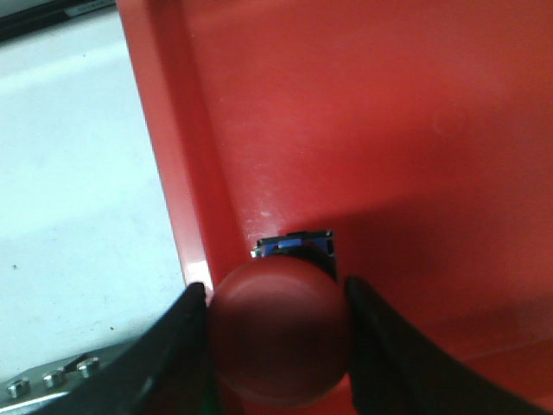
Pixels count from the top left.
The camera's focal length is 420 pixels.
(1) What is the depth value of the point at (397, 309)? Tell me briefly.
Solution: Estimated at 8.0 in.
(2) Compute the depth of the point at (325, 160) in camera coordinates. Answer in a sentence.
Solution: I'd estimate 8.4 in.
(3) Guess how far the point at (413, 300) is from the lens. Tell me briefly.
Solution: About 8.0 in from the camera.
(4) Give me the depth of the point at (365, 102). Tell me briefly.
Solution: Looks like 8.5 in.
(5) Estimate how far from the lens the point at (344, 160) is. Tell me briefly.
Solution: About 8.4 in from the camera.
